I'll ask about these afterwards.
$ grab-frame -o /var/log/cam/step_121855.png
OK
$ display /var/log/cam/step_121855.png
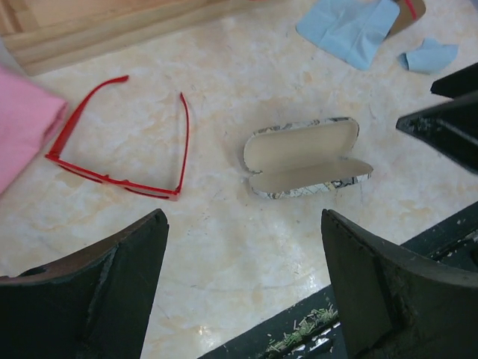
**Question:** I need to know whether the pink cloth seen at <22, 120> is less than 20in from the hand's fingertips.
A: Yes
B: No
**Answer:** A

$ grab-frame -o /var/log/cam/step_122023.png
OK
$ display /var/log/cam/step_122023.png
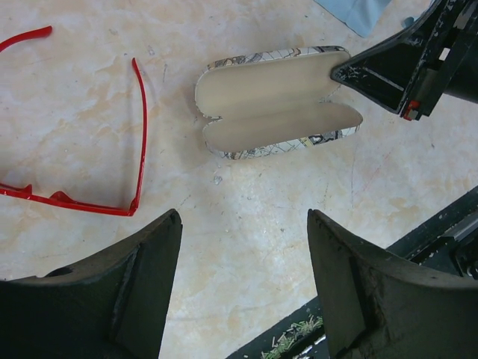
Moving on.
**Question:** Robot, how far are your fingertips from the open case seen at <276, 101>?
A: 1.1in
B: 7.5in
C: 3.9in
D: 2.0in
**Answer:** B

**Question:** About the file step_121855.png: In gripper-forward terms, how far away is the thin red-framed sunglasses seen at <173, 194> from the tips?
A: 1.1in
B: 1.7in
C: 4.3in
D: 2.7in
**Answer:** C

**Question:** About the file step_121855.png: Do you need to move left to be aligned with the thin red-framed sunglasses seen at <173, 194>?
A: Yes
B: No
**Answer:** A

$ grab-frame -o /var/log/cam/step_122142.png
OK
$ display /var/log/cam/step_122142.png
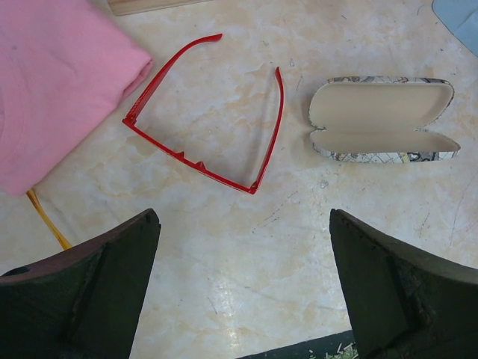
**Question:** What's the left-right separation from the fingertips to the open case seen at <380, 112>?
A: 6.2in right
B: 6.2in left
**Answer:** A

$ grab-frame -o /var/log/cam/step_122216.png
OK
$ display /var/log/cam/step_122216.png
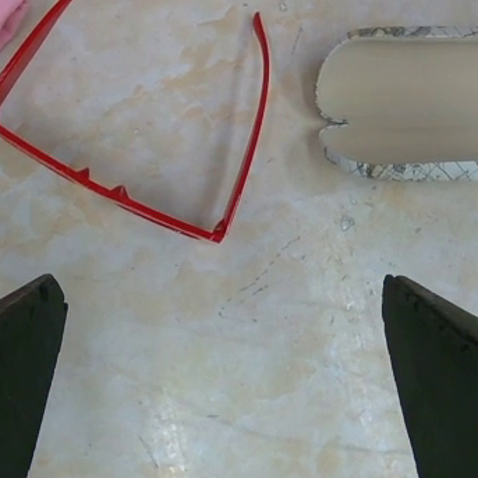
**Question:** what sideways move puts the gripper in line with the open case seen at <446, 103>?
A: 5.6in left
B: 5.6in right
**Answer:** B

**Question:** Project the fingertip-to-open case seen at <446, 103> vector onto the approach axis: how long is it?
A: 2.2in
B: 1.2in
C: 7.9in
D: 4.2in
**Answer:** C

